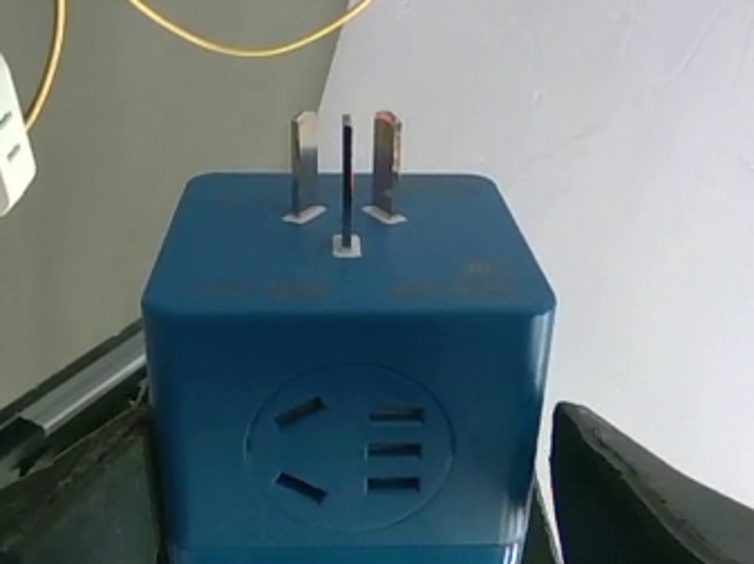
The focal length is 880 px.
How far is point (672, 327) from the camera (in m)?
0.779
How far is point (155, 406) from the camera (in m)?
0.128
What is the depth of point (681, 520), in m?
0.092
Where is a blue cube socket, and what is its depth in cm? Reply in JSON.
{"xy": [347, 403], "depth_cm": 12.5}
